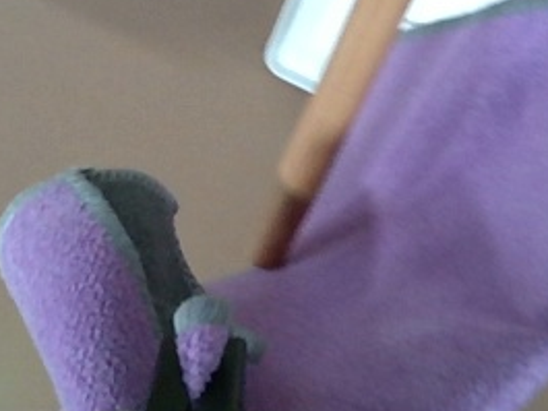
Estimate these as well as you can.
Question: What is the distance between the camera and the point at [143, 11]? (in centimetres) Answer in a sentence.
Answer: Judging by eye, the point at [143, 11] is 37.0 cm from the camera.

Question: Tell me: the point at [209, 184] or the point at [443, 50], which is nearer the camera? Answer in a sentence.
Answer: Looking at the point at [209, 184] and the point at [443, 50], what sits nearer the lens is the point at [443, 50].

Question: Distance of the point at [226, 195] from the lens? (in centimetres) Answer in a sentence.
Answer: Judging by eye, the point at [226, 195] is 41.7 cm from the camera.

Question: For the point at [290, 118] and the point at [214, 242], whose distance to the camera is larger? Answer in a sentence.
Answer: Given the point at [290, 118] and the point at [214, 242], the farther one from the lens is the point at [214, 242].

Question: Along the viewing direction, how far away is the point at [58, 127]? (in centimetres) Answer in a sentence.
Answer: Along the camera's viewing axis, the point at [58, 127] is 42.5 cm out.

